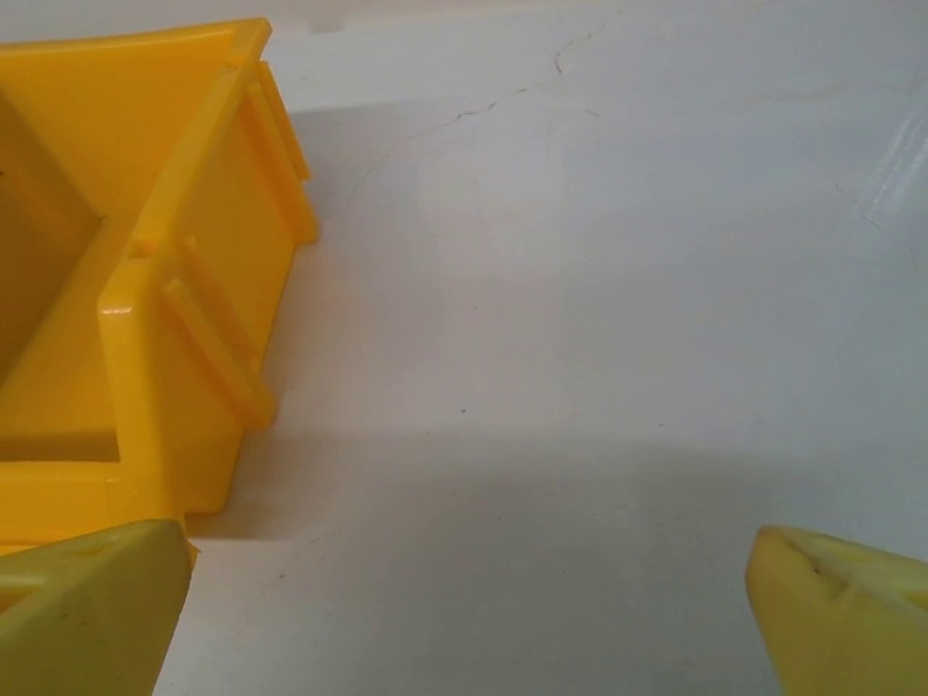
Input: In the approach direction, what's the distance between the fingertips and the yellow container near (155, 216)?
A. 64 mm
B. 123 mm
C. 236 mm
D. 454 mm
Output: A
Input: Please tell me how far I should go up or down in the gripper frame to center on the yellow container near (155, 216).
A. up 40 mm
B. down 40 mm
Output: A
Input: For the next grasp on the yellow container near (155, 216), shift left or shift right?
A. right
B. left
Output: B
